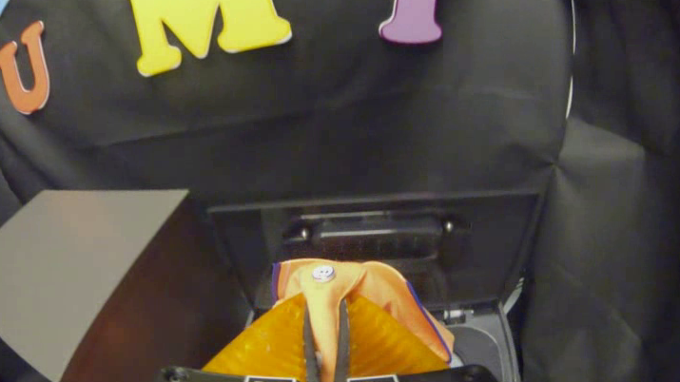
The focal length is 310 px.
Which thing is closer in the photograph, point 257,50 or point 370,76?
point 257,50

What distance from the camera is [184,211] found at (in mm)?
325

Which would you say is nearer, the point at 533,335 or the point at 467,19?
the point at 467,19

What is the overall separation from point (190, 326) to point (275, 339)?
280 millimetres

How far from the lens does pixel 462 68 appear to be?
0.571m

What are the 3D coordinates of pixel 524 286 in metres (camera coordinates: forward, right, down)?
(0.712, 0.522, 0.319)

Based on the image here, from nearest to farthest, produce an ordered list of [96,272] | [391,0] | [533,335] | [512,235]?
[96,272], [512,235], [391,0], [533,335]

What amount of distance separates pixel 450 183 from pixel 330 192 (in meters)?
0.304

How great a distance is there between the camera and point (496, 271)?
33.7 cm

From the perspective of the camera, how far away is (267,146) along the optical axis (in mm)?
664

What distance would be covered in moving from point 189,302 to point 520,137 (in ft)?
2.285

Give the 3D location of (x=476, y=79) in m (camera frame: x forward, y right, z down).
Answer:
(0.571, 0.296, -0.270)

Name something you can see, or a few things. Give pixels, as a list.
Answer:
- orange garment (340, 287)

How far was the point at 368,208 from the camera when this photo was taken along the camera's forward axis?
296 mm

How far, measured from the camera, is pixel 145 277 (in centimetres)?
24.3

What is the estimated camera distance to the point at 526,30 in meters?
0.444

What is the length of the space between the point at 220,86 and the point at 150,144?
0.817 ft

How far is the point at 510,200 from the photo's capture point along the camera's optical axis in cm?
28.4
